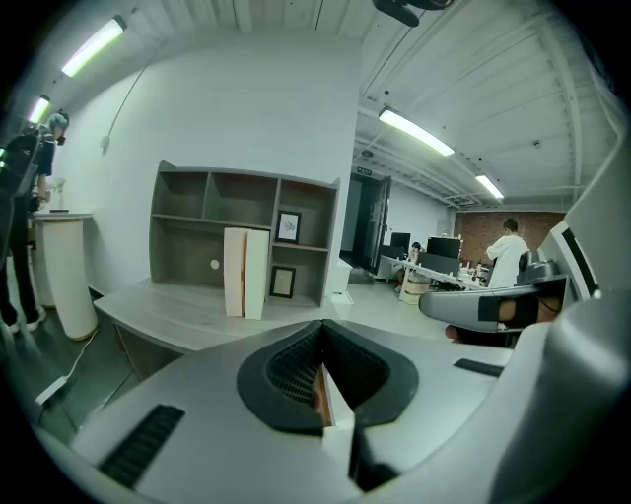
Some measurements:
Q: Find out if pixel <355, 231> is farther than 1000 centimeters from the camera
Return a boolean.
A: false
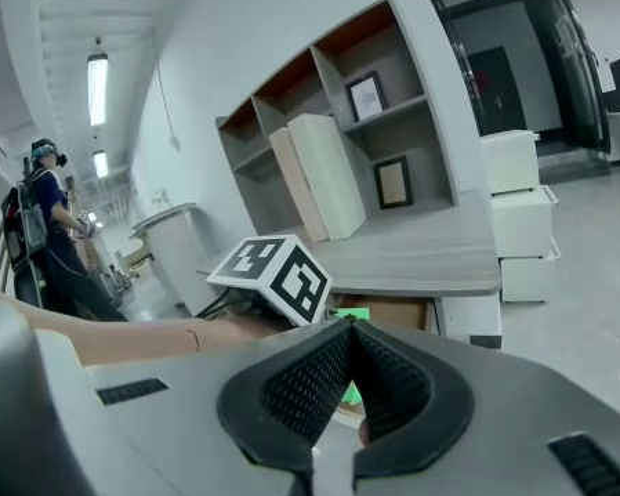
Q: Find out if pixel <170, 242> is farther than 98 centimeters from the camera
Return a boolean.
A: true
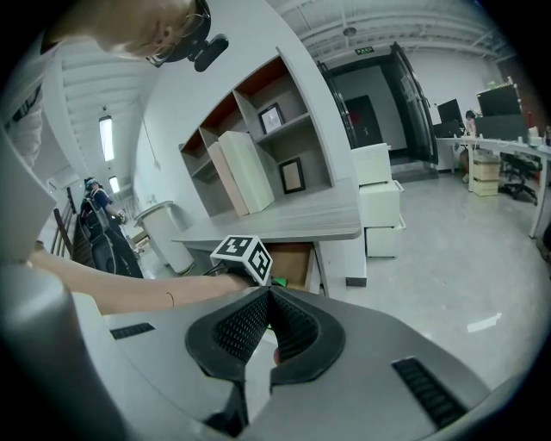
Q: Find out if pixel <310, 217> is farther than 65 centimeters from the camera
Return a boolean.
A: false
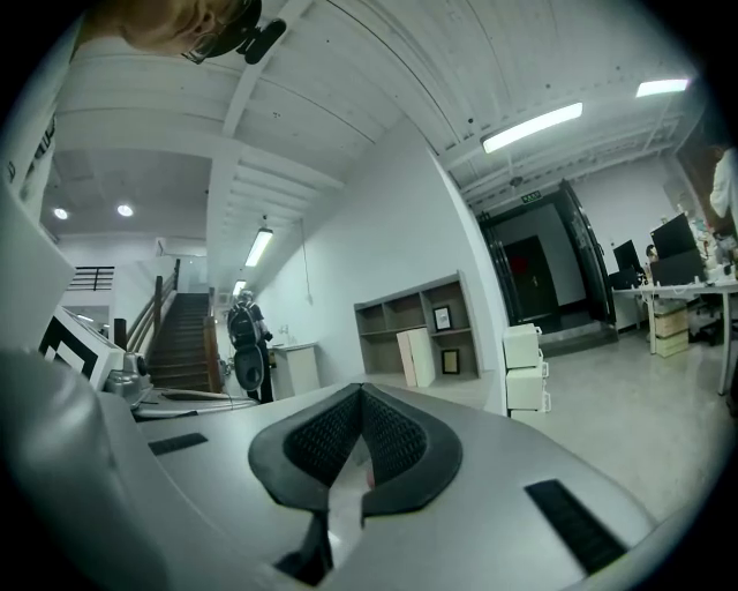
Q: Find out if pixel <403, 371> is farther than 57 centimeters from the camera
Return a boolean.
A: true
